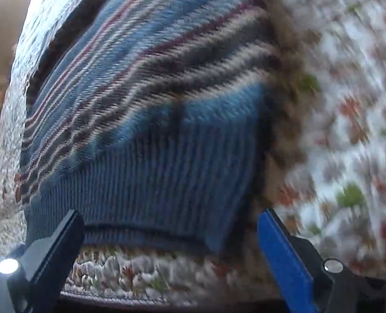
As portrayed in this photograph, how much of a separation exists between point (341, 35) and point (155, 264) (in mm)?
202

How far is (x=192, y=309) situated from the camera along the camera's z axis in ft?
0.57

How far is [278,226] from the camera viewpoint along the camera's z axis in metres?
0.10

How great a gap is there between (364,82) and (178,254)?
0.520 feet

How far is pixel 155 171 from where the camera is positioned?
19.6 centimetres

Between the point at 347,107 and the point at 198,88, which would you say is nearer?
the point at 347,107

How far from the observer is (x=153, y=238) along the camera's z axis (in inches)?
7.33

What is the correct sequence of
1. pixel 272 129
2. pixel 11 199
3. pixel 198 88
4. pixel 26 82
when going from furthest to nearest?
pixel 26 82 → pixel 11 199 → pixel 198 88 → pixel 272 129

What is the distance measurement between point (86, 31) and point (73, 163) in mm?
223

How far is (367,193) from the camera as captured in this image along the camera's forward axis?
0.350ft

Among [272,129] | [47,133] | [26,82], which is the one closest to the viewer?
[272,129]

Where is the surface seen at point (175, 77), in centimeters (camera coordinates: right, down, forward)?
(-1.3, -6.1, 19.7)

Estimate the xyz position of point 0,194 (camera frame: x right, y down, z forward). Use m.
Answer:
(-0.508, 0.108, 0.561)

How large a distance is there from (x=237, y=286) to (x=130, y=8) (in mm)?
295

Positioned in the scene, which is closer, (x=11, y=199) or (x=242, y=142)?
(x=242, y=142)

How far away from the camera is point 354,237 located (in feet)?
0.35

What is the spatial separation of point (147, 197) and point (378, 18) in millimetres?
202

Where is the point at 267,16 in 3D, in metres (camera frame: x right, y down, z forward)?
(0.049, -0.089, 0.148)

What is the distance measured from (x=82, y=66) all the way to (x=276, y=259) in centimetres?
34.6

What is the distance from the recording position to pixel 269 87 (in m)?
0.14

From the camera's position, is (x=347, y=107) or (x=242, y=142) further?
(x=242, y=142)

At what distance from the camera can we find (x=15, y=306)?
0.05 meters

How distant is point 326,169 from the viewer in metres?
0.12
